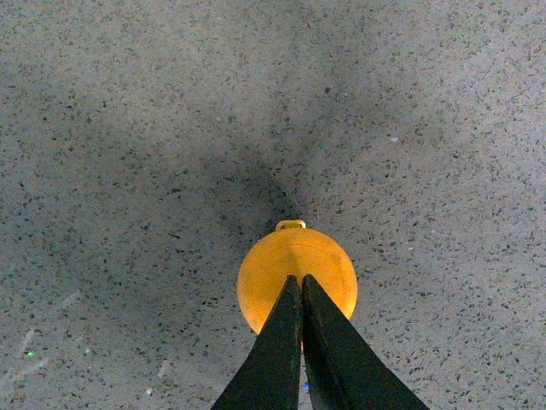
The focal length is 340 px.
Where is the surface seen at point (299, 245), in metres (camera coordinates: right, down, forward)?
(0.008, 0.011, 0.107)

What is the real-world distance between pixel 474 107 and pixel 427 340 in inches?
5.14

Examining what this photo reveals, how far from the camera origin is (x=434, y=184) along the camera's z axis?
7.27 inches

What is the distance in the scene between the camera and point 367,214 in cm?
18.3

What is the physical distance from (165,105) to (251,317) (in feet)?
0.44

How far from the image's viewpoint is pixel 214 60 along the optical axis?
19.3cm

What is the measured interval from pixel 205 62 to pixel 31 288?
156 mm

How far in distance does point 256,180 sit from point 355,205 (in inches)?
2.17

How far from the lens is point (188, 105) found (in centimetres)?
19.0

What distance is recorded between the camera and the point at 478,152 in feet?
0.61

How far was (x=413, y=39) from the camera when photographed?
0.19 metres

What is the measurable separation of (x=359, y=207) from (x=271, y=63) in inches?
3.75

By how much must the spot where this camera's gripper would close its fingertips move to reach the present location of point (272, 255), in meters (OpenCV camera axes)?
(-0.008, -0.008, 0.006)

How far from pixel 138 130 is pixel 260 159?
0.230 ft

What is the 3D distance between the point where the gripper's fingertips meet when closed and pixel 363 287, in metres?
0.09

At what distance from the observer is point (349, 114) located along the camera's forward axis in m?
0.19

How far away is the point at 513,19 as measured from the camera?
19.5 centimetres

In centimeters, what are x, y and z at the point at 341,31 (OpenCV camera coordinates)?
(3.9, -10.2, 19.4)

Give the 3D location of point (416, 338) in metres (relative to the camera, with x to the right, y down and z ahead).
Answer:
(0.075, 0.067, 0.176)

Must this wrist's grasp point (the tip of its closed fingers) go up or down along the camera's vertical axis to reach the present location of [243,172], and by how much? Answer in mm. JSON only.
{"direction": "up", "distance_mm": 43}

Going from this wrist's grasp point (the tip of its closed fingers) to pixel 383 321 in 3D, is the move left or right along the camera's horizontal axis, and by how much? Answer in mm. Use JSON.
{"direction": "right", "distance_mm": 50}

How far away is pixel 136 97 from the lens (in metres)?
0.19
